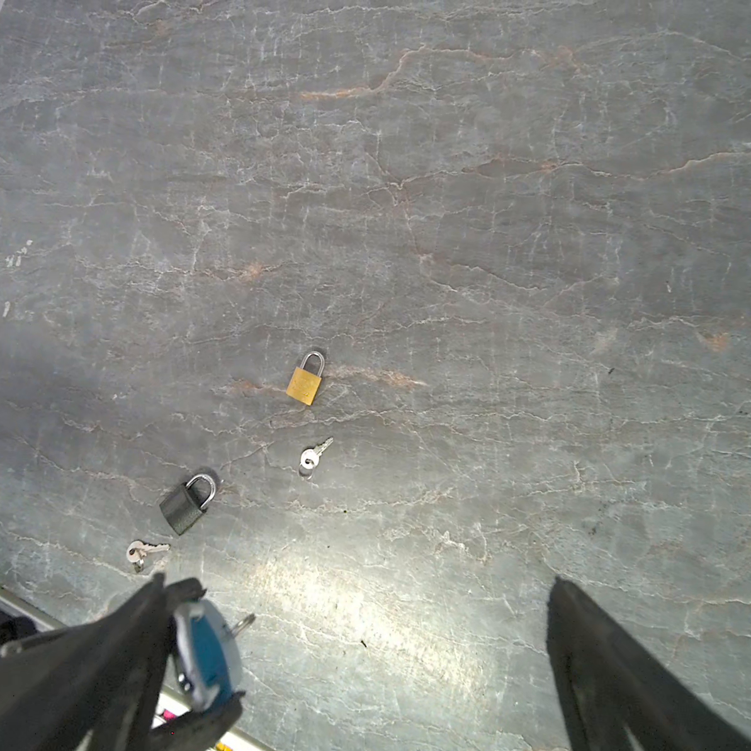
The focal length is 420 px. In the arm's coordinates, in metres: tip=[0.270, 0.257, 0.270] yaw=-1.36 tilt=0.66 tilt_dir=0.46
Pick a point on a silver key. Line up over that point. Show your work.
Silver key: pixel (310, 457)
Spot straight below the gripper: (412, 485)
Error right in the image ~ -0.085 m
Error up in the image ~ 0.020 m
Image right, in the arm's axes = (cos(yaw), sin(yaw)) = (cos(-1.36), sin(-1.36)) = (0.209, -0.978)
Image up, in the arm's axes = (-sin(yaw), cos(yaw)) = (0.978, 0.209)
Move = error right * image right + error up * image up = -0.085 * (0.209, -0.978) + 0.020 * (0.978, 0.209) = (0.002, 0.087) m
Target = tip + move = (0.270, 0.257) + (0.002, 0.087) = (0.272, 0.344) m
Length of the move = sqrt(0.002**2 + 0.087**2) = 0.087 m
Lined up before moving (within 0.02 m)? 0.087 >= 0.02, so no
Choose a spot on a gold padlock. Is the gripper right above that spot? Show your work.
Gold padlock: pixel (302, 389)
Spot straight below the gripper: (412, 485)
Error right in the image ~ -0.090 m
Error up in the image ~ 0.075 m
Image right, in the arm's axes = (cos(yaw), sin(yaw)) = (cos(-1.36), sin(-1.36)) = (0.209, -0.978)
Image up, in the arm's axes = (-sin(yaw), cos(yaw)) = (0.978, 0.209)
Move = error right * image right + error up * image up = -0.090 * (0.209, -0.978) + 0.075 * (0.978, 0.209) = (0.055, 0.104) m
Target = tip + move = (0.270, 0.257) + (0.055, 0.104) = (0.325, 0.361) m
Length of the move = sqrt(0.055**2 + 0.104**2) = 0.118 m
Lined up (within 0.02 m)? 0.118 >= 0.02, so no
